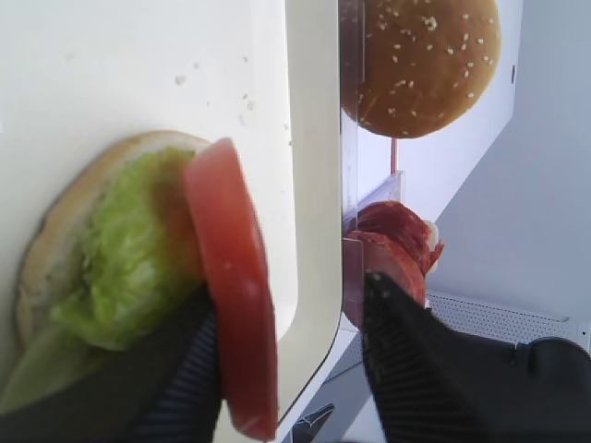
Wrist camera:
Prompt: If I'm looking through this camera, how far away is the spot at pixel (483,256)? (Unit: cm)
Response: 167.5 cm.

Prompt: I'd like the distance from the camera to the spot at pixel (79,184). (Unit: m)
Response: 0.122 m.

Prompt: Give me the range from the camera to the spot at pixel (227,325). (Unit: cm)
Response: 10.2 cm.

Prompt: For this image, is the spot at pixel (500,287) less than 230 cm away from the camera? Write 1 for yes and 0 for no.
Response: 1

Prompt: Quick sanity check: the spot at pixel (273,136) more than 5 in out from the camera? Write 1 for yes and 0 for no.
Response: 1

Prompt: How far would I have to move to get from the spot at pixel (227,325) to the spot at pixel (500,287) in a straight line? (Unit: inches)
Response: 70.5 in.

